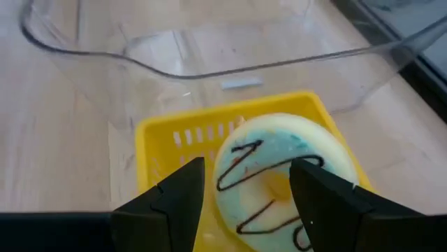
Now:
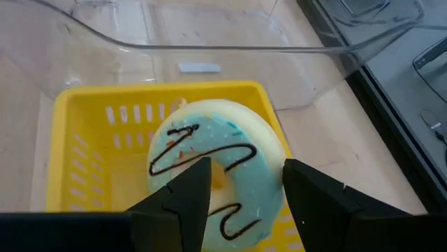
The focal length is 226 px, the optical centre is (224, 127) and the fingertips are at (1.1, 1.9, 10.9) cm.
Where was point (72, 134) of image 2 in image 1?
[151, 159]
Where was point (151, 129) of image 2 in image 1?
[213, 147]
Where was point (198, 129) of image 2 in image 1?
[261, 145]
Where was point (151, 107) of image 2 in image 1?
[211, 127]
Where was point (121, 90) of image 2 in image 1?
[184, 116]
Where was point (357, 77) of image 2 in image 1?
[413, 68]
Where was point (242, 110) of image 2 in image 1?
[303, 122]
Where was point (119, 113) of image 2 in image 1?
[184, 135]
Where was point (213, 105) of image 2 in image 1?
[273, 120]
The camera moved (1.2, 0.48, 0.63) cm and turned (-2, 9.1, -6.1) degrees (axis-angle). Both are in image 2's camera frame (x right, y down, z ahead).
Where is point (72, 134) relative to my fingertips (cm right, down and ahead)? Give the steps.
In image 1: (151, 159)
Lens distortion: small
Without the rotation = (151, 159) rotated by (2, -9.1, 6.1) degrees = (106, 142)
Disparity in x = 106 - 72 = 34 px
Pixels from centre = 106 - 224 = -118 px
Depth = (focal length · move right - pixels from centre · move ahead) / disparity = (226 · 1.2 - (-118) · 0.63) / 34 = (271.2 - (-74.34)) / 34 = 345.54 / 34 = 10.2 cm
Right of the camera = (x - centre x) · depth / focal length = (72 - 224) · 10.2 / 226 = -6.9 cm
Down from the camera = (y - centre y) · depth / focal length = (134 - 127) · 10.2 / 226 = 0.3 cm
From the fingertips = (right, down, depth) - fingertips = (-6.9, 0.3, 10.2) - (1.1, 1.9, 10.9) = (-8.0, -1.6, -0.7) cm
If I closed now, would that point be between the fingertips? no
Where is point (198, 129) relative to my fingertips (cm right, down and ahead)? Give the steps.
In image 1: (261, 145)
Lens distortion: small
Without the rotation = (261, 145) rotated by (2, -9.1, 6.1) degrees = (223, 139)
Disparity in x = 223 - 198 = 25 px
Pixels from centre = 223 - 224 = -1 px
Depth = (focal length · move right - pixels from centre · move ahead) / disparity = (226 · 1.2 - (-1) · 0.63) / 25 = (271.2 - (-0.63)) / 25 = 271.83 / 25 = 10.9 cm
Right of the camera = (x - centre x) · depth / focal length = (198 - 224) · 10.9 / 226 = -1.3 cm
Down from the camera = (y - centre y) · depth / focal length = (129 - 127) · 10.9 / 226 = 0.1 cm
From the fingertips = (right, down, depth) - fingertips = (-1.3, 0.1, 10.9) - (1.1, 1.9, 10.9) = (-2.4, -1.8, 0.0) cm
If I closed now, would that point be between the fingertips? maybe
